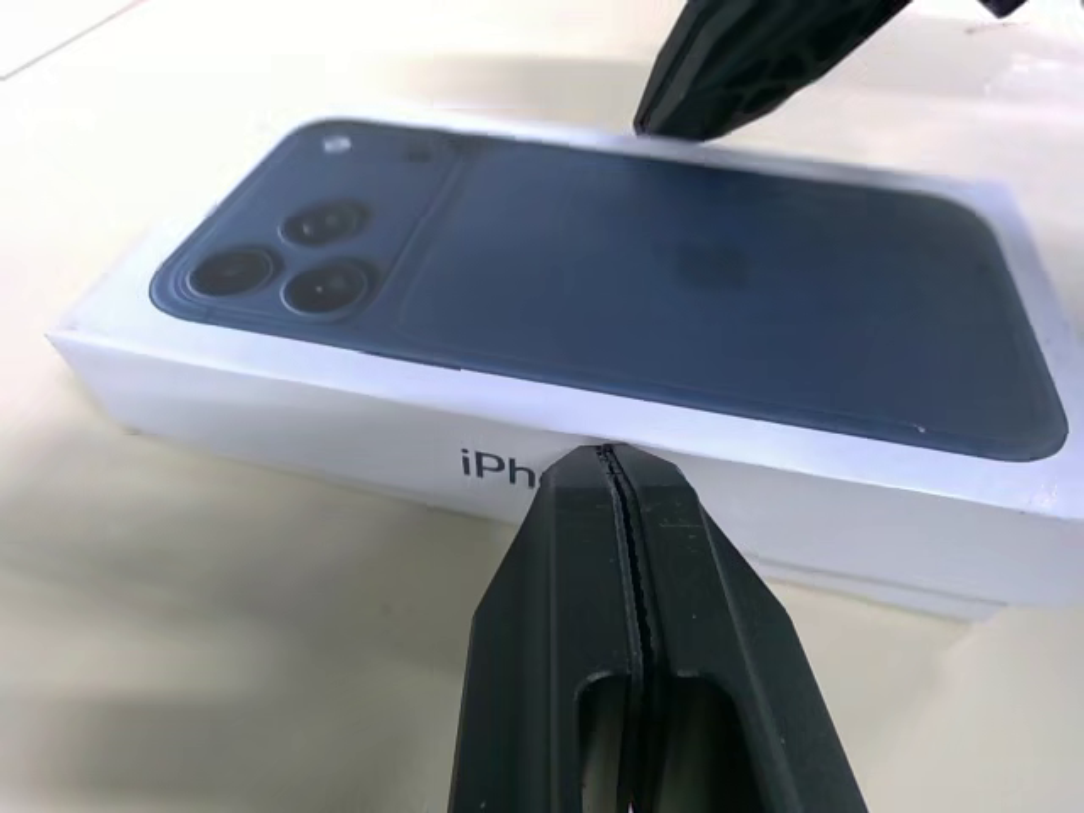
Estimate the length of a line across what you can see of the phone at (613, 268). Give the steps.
Actual size ≈ 15.1 cm
Edge pixels: (222, 203), (1035, 339)
Size in the image = sqrt((1035 - 222)^2 + (339 - 203)^2) = 824 px
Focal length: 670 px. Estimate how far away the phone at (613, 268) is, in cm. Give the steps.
Depth = focal length * actual size / size in the image = 670 * 15.1 / 824 = 12.3 cm
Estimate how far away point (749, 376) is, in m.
0.102
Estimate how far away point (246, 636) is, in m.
0.113
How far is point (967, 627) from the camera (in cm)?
12.0
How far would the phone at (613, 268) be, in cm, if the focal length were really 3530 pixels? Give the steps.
Depth = focal length * actual size / size in the image = 3530 * 15.1 / 824 = 64.7 cm
